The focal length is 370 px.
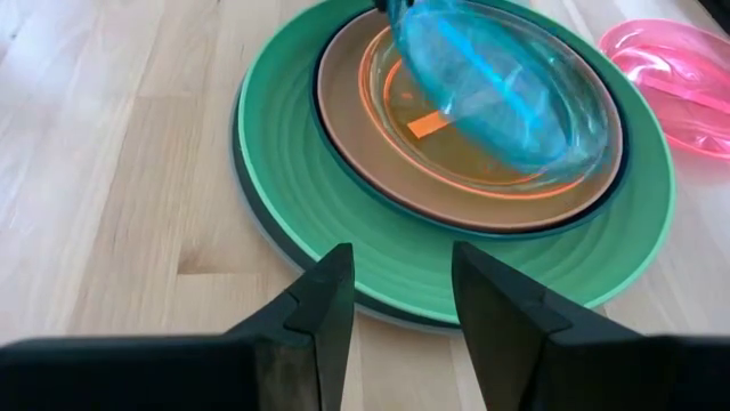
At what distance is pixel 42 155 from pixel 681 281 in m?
0.394

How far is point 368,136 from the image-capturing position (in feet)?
0.684

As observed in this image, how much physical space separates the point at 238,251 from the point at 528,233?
0.496ft

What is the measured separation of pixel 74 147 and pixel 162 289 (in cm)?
11.5

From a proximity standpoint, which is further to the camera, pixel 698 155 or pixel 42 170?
pixel 698 155

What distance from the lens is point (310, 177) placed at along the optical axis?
20.9cm

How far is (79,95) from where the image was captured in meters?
0.248

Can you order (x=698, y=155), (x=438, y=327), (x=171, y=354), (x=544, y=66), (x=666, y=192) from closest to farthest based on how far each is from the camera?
(x=171, y=354), (x=438, y=327), (x=666, y=192), (x=544, y=66), (x=698, y=155)

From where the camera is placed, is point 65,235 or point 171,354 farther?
point 65,235

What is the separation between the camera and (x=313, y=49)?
0.248m

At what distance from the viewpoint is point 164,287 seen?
190 mm

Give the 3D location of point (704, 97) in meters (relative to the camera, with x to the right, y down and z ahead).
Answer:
(0.290, -0.093, 0.314)

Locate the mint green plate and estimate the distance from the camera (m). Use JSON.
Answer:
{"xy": [308, 228], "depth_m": 0.186}

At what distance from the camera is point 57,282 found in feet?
0.610

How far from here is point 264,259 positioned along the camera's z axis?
203mm

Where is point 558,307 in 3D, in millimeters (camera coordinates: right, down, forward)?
(35, 18, 67)

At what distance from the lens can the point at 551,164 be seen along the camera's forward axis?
0.210 m
